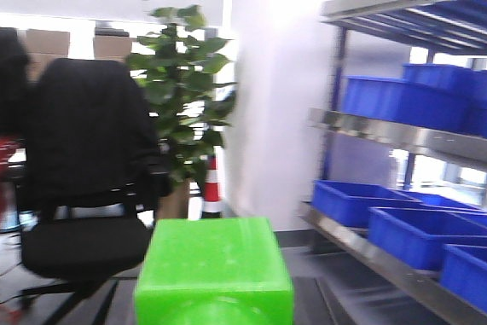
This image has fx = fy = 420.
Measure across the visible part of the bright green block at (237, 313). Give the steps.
Real span ~ 3.0 cm
Edges: (137, 315), (293, 313)
Apparent span = sqrt((293 - 137)**2 + (315 - 313)**2) = 156 px
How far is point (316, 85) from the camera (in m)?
2.38
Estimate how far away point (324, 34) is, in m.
2.34
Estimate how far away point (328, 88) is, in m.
2.37
